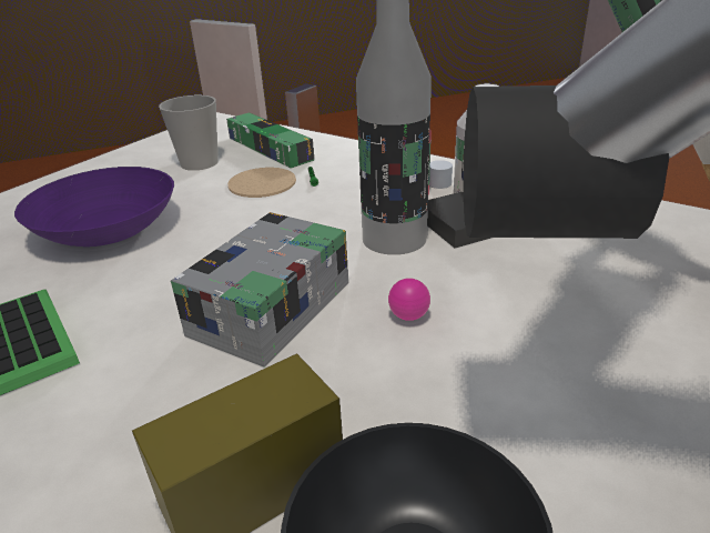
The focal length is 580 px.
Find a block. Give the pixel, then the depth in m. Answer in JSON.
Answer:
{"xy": [240, 449], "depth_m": 0.330}

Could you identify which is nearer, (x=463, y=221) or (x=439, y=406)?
(x=439, y=406)

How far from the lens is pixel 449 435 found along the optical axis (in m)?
0.37

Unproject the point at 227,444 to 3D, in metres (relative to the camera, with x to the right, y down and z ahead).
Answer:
(-0.074, 0.103, 0.333)

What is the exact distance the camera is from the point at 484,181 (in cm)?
29.1

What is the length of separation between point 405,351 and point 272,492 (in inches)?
7.40

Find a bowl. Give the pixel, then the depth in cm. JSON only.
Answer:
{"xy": [97, 205], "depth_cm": 76.9}

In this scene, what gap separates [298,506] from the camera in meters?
0.34

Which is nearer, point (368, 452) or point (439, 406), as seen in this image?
point (368, 452)

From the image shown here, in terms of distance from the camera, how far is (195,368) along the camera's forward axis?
0.50 meters

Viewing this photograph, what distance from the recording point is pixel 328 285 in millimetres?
566

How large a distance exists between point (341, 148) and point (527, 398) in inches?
23.23

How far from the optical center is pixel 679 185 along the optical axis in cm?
257.5

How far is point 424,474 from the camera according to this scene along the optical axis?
0.38 metres

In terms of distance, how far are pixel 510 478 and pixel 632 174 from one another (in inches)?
7.40

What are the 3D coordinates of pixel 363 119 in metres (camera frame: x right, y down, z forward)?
(0.008, -0.149, 0.584)

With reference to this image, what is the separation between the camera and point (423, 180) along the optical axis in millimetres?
616

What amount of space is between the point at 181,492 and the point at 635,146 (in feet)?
0.97

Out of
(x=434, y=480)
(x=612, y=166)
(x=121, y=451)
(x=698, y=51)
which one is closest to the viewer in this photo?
(x=698, y=51)

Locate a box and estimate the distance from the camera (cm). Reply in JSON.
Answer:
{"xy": [262, 287], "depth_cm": 49.0}
